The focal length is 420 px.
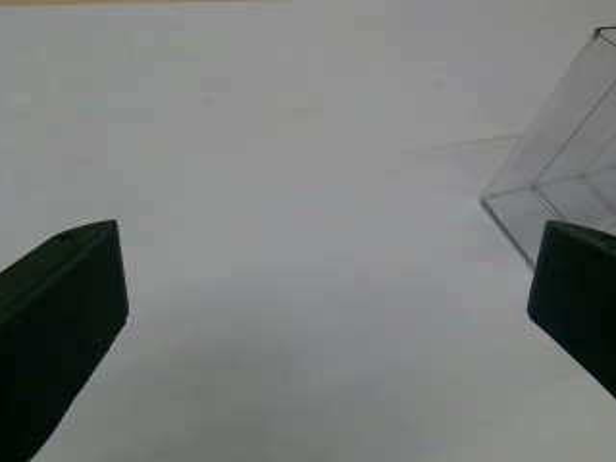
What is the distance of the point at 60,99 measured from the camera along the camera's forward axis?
0.826 ft

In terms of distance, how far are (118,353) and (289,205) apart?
110 mm

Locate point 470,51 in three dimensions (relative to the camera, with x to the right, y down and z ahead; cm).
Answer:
(14.0, -15.6, 36.2)

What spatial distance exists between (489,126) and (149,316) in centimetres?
26.0

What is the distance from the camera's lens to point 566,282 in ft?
0.285

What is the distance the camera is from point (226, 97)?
275mm

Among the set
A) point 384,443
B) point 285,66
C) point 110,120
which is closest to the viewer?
point 384,443

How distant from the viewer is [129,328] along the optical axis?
172 mm

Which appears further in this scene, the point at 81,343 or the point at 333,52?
the point at 333,52

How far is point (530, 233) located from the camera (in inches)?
9.19

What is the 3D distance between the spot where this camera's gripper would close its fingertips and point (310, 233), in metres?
0.106

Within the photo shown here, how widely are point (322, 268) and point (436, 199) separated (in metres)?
0.088

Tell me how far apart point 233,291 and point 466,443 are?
115mm

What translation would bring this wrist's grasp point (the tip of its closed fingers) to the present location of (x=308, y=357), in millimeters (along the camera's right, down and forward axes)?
(-7, 52, 66)

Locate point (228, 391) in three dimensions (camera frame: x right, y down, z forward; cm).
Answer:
(-3.2, 6.3, 16.4)

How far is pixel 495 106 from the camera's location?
1.043ft

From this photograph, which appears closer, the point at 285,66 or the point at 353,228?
the point at 353,228

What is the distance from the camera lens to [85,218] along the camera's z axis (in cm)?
20.1

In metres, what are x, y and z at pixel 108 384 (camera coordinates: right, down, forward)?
(-0.077, 0.059, 0.158)

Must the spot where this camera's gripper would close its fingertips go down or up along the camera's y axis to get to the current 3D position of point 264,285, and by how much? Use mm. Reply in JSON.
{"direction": "down", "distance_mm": 24}

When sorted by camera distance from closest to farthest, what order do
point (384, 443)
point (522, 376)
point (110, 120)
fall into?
1. point (384, 443)
2. point (522, 376)
3. point (110, 120)

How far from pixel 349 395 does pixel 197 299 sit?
77 millimetres

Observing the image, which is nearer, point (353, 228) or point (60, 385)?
point (60, 385)

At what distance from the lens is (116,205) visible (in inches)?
8.26

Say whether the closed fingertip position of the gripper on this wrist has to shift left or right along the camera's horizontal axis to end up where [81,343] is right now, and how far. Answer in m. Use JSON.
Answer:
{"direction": "left", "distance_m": 0.050}

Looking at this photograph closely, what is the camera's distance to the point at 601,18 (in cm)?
44.4

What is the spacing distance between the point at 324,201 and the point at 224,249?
63mm
